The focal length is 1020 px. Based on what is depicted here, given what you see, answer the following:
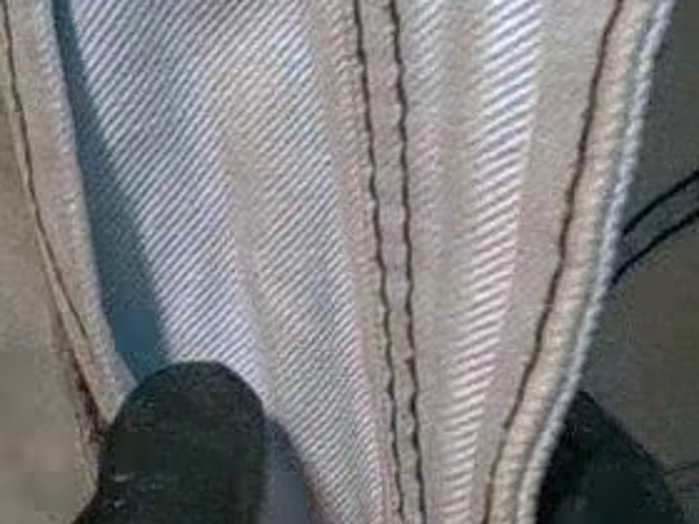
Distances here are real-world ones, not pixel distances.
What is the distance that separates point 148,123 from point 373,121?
27 mm

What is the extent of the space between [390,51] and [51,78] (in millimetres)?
35

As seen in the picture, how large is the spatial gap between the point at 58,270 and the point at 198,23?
29 millimetres

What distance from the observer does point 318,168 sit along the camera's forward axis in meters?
0.091

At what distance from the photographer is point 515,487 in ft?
0.210

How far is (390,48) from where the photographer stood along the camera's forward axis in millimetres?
74

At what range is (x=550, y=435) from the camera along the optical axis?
6.4 cm

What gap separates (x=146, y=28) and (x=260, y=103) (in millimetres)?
12

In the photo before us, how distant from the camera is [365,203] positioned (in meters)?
0.081

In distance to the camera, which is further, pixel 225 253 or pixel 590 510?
pixel 225 253

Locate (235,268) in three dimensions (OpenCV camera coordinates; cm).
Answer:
(-1.1, 0.1, 9.9)

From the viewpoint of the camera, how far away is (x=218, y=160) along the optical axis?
9.6cm

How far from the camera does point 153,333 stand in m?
0.102

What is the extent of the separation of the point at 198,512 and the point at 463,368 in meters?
0.021

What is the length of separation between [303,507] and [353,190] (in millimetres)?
38

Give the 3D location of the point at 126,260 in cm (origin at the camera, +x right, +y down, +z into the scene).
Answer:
(-2.3, 0.0, 10.1)

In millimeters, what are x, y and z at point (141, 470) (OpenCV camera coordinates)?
(-16, 16, 75)

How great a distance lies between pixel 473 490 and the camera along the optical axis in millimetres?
66

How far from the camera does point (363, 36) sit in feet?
0.252

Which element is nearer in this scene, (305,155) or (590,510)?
(590,510)
